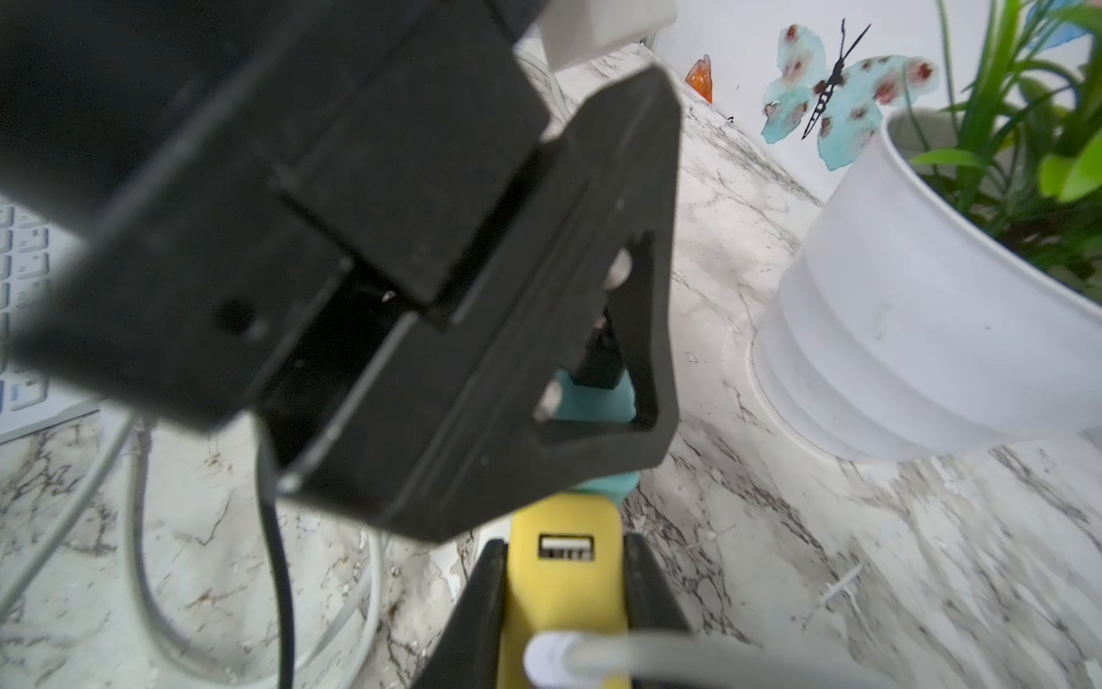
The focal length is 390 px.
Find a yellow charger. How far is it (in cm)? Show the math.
Location: (564, 570)
Endpoints: (507, 588), (624, 598)
Apparent span = √((624 − 507)² + (598 − 588)²) = 117 px
Physical span ≈ 2.3 cm
Distance = focal length × physical span / apparent span = 390 × 2.3 / 117 = 7.7 cm
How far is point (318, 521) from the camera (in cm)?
14.2
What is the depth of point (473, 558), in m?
0.145
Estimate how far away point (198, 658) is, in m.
0.117
